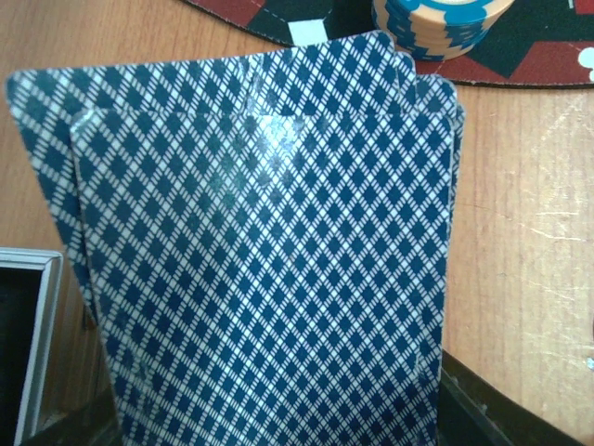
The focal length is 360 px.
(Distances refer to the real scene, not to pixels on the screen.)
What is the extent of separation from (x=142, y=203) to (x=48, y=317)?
50 mm

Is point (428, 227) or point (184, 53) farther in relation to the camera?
point (184, 53)

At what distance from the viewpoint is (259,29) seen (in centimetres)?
12.5

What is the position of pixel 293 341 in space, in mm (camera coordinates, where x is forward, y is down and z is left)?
(63, 20, 0)

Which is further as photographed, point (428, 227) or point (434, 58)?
point (434, 58)

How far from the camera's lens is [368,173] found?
0.060 metres

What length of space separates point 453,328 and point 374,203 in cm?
6.5

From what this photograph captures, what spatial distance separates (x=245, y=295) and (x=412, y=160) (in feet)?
0.118

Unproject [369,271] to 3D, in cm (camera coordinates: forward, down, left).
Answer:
(6.2, 0.8, -1.3)

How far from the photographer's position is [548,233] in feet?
0.355

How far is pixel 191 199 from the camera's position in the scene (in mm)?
56

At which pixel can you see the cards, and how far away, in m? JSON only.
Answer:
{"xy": [270, 280], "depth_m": 0.061}

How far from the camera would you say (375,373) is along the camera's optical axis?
6.5 centimetres

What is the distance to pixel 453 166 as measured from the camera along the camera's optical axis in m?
0.063

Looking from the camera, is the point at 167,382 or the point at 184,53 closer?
the point at 167,382

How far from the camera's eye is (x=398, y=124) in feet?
0.198

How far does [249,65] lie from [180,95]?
1.2 centimetres

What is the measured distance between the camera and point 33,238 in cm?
12.0
